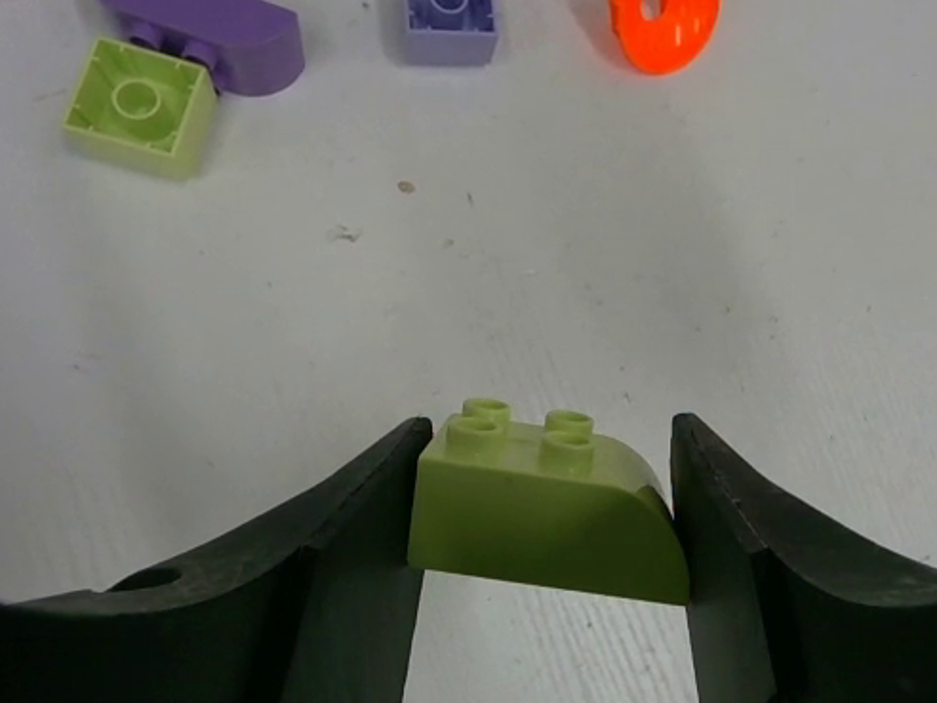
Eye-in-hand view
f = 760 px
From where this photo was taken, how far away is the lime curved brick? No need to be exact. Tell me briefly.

I'd estimate 12 cm.

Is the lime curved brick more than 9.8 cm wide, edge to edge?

Nope

